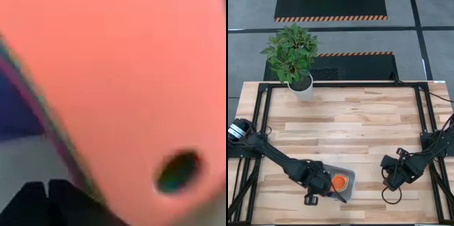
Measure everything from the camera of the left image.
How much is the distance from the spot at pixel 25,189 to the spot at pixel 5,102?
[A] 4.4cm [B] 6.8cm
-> A
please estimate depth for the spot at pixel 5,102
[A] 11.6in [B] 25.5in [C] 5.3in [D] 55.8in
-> C
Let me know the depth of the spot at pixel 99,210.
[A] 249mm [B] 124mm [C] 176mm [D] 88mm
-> D
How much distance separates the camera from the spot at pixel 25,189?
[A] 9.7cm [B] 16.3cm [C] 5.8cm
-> A
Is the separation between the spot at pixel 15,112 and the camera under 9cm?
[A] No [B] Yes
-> A
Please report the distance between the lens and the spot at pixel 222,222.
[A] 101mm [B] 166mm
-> B
